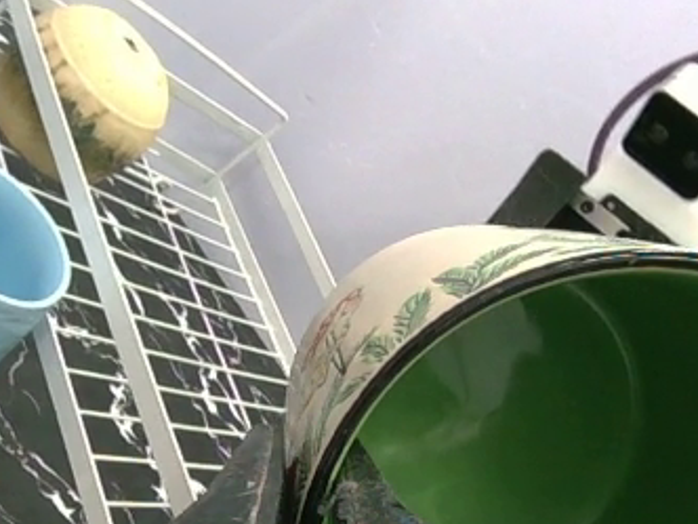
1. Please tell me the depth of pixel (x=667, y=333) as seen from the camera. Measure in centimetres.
~16.9 cm
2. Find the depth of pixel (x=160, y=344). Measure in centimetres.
~60.5 cm
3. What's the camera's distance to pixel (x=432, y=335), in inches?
~4.6 in
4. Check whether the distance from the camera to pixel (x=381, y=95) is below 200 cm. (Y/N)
Y
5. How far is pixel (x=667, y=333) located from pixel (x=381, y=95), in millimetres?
~603 mm
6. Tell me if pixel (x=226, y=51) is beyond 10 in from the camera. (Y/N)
Y
